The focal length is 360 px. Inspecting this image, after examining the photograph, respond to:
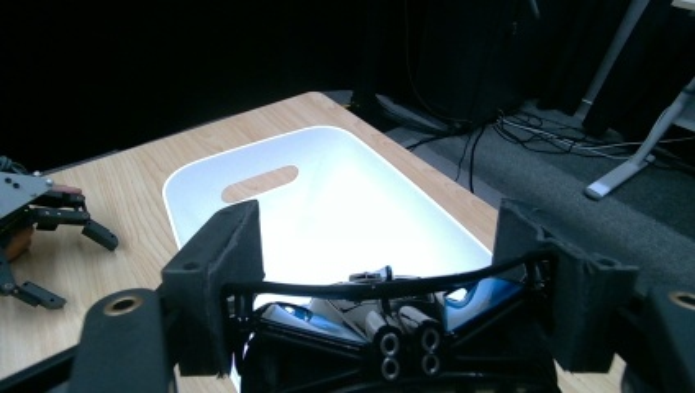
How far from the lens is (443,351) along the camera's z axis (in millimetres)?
70

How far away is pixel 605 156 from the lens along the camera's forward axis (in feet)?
5.770

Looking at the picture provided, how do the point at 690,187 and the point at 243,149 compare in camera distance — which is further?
the point at 690,187

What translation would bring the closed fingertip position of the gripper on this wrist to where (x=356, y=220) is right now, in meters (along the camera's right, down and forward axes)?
(0.002, 0.020, 0.282)

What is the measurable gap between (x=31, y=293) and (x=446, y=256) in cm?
39.2

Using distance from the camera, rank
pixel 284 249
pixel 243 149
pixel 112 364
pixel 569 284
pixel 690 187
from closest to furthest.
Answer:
pixel 112 364
pixel 569 284
pixel 243 149
pixel 284 249
pixel 690 187

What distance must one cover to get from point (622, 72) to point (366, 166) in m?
1.934

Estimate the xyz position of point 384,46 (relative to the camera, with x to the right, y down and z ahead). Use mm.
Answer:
(178, -713, 1692)

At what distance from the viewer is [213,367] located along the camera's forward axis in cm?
7.0

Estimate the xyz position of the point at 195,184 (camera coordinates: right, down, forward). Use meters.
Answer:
(-0.131, -0.010, 0.309)

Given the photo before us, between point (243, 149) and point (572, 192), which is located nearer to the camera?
point (243, 149)

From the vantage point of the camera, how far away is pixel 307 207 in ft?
1.346

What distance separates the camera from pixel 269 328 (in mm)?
74

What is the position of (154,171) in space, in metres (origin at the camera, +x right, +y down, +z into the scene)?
(-0.289, -0.038, 0.535)

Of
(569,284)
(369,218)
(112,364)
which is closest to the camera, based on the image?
(112,364)

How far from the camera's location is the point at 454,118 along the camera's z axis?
5.775 feet

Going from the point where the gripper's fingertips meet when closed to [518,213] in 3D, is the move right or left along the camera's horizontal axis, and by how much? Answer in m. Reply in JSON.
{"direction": "right", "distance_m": 0.033}

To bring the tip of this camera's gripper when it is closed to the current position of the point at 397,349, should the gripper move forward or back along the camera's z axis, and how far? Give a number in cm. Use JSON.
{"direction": "back", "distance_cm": 4.4}

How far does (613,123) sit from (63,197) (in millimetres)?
2307

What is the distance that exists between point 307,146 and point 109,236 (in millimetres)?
259

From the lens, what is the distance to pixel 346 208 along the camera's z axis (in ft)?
1.306

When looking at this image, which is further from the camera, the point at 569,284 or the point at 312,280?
the point at 312,280

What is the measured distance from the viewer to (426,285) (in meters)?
0.073

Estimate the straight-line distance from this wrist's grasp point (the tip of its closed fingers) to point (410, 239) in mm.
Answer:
231

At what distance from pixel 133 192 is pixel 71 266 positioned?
12.7cm

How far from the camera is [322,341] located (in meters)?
0.072

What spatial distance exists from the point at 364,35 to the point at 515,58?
71.4cm
